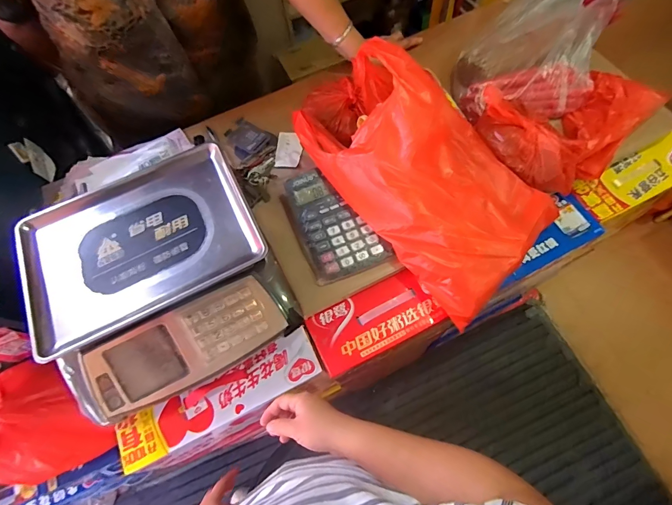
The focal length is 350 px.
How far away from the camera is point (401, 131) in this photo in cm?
53.3

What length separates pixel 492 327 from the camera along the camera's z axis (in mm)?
1309

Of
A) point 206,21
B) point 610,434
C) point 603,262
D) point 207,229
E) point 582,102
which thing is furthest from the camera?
point 603,262

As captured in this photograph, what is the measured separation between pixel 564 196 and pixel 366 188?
1.254ft

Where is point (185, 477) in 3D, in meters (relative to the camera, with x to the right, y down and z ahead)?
(-0.544, 0.813, 1.249)

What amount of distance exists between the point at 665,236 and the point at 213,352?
1.738 metres

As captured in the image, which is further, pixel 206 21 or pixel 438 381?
pixel 438 381

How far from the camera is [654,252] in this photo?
4.576ft

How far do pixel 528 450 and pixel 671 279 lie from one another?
36.13 inches

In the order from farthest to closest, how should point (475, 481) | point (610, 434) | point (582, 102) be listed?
point (610, 434) → point (582, 102) → point (475, 481)

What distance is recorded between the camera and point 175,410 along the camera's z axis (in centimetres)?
55.9

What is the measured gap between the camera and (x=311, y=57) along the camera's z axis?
4.146 feet

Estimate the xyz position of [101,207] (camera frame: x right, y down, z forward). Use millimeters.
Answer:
(-384, -73, 575)

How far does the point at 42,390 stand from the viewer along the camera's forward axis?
58.9 cm

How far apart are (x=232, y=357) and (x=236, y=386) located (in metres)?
0.074

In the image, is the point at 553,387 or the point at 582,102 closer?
the point at 582,102

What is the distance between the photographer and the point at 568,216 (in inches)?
24.75

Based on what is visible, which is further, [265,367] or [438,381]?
[438,381]

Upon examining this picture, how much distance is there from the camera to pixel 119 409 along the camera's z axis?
505mm

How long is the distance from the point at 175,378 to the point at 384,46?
0.609 meters

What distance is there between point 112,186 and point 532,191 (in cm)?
70.2

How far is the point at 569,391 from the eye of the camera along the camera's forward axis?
1207 mm

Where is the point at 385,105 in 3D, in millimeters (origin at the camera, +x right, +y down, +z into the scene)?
(78, -231, 550)
